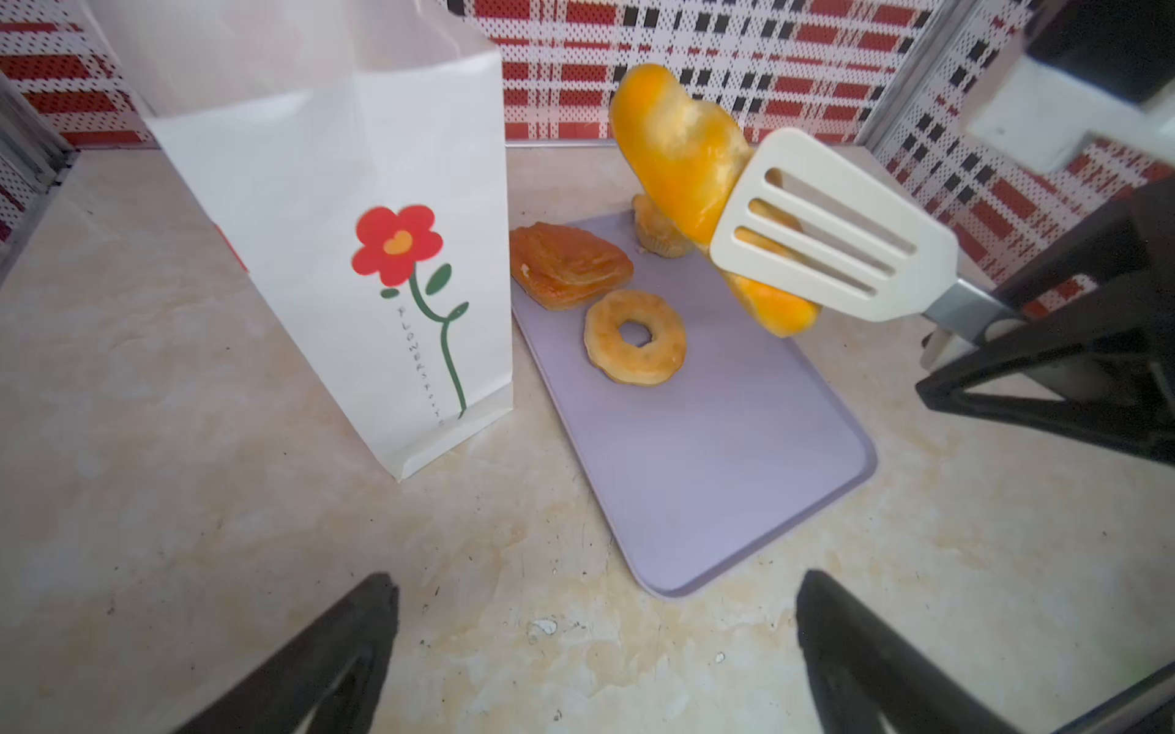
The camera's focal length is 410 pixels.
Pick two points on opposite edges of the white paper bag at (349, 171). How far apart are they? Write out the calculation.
Actual size: about 11.1 cm
Edges: (233, 249), (500, 70)
Size in pixels = sqrt((500 - 233)^2 + (249 - 70)^2) = 321 px
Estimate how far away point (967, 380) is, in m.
0.166
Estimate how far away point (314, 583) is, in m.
0.281
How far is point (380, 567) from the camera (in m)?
0.291
